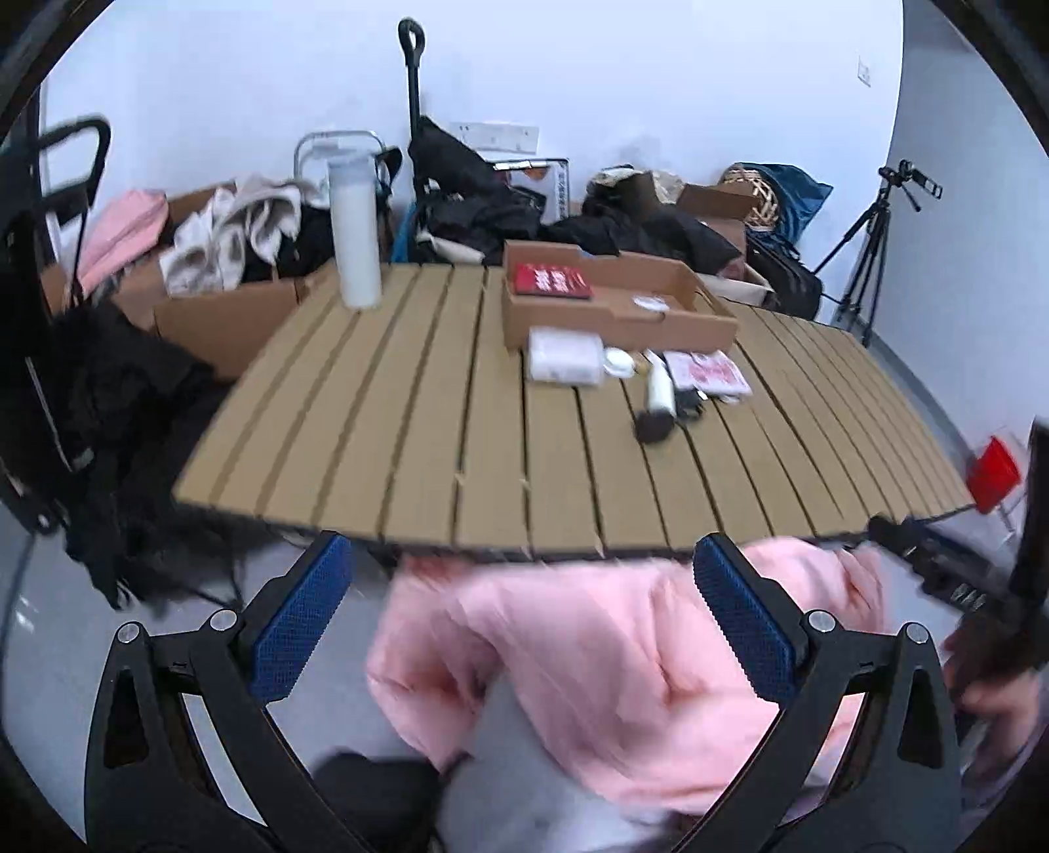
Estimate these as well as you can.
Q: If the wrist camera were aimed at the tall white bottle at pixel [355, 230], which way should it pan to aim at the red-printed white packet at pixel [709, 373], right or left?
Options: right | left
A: right
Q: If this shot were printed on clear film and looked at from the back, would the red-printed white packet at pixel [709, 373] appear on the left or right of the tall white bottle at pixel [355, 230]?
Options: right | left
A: left
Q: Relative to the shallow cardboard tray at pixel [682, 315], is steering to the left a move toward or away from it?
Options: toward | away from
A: away from
